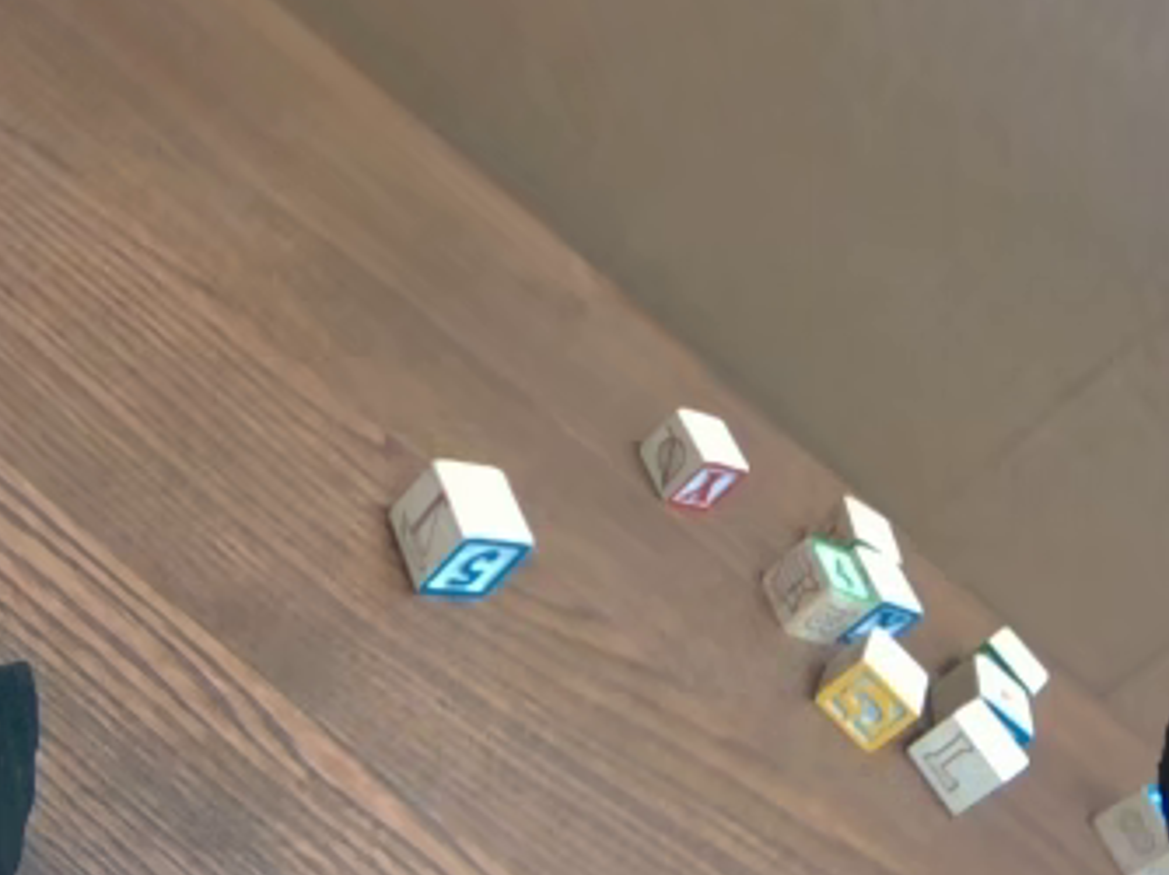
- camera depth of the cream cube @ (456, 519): 14 inches
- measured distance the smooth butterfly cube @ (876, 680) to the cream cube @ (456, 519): 8 inches
